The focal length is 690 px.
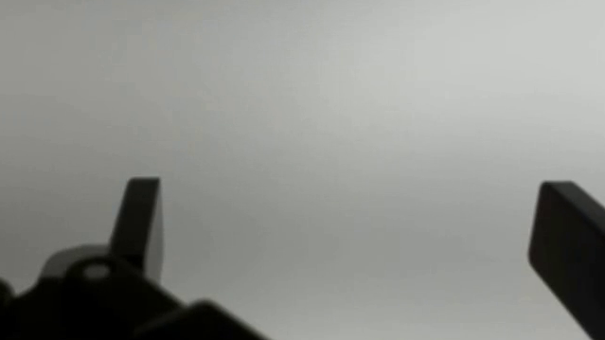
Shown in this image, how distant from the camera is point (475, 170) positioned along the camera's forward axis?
41.8 cm

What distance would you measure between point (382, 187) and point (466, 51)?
0.296ft

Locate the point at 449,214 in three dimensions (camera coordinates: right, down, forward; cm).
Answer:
(8.5, 2.6, 42.6)

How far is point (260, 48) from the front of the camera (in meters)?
0.379

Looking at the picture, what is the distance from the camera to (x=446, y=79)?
0.397 m

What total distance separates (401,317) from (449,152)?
11.0 centimetres

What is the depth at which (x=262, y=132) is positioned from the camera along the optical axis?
39.6cm

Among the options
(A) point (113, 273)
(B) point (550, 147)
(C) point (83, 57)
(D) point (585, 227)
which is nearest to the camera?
(A) point (113, 273)

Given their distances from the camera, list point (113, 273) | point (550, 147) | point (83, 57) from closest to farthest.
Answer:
point (113, 273)
point (83, 57)
point (550, 147)

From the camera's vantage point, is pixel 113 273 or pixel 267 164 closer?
pixel 113 273

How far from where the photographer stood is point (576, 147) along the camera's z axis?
0.419 metres

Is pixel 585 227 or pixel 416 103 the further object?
pixel 416 103

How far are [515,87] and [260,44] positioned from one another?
0.475 feet

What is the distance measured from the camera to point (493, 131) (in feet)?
1.346

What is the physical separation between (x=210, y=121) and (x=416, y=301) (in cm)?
17.0

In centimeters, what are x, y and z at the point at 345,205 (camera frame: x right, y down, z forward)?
(2.4, 2.1, 41.7)

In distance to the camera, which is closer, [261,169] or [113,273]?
[113,273]

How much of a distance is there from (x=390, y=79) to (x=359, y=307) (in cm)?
14.4

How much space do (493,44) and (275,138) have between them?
13.1cm

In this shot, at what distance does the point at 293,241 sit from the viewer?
422 millimetres

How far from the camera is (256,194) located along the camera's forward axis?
0.409 m

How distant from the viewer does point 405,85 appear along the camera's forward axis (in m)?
0.395

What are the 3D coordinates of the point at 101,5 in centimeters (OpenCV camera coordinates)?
(-10.8, -8.9, 36.1)
